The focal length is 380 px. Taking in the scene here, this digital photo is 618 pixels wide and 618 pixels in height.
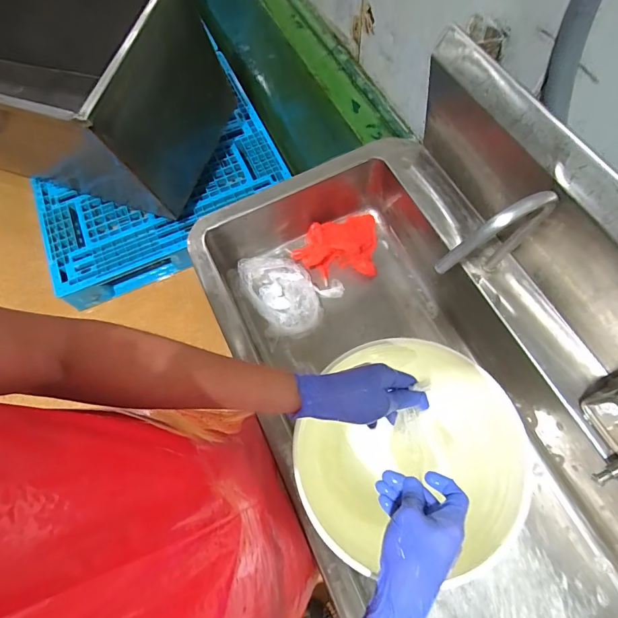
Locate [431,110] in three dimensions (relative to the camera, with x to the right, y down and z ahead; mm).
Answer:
(234, -377, 732)

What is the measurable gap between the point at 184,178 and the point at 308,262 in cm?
84.3

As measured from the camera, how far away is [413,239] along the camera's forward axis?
0.979 m

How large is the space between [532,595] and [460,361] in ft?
1.635

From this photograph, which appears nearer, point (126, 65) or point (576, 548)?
point (576, 548)

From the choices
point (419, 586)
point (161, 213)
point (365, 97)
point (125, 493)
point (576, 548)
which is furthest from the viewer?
point (161, 213)

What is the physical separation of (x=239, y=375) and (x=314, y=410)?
90 millimetres

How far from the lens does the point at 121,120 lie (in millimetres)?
1145

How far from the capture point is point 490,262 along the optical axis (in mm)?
698

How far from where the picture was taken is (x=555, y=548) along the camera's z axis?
0.718 meters

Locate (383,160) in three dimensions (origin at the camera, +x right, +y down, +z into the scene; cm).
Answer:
(16.0, -32.0, 83.0)

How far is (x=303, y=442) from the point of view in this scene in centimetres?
77.5

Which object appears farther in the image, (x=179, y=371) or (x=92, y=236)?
(x=92, y=236)

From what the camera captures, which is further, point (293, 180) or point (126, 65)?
point (126, 65)

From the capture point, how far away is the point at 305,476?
0.765 metres

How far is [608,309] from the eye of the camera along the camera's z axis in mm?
558

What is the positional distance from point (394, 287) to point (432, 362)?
39.7 centimetres

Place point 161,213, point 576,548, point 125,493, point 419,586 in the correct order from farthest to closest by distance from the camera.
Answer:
point 161,213, point 576,548, point 419,586, point 125,493

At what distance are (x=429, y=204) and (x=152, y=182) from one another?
1.097 meters

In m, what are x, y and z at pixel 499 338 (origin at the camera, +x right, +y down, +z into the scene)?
(0.419, 0.064, 0.846)

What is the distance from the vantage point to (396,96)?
3.607 ft

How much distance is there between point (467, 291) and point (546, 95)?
41.1 cm

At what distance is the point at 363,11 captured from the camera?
40.09 inches
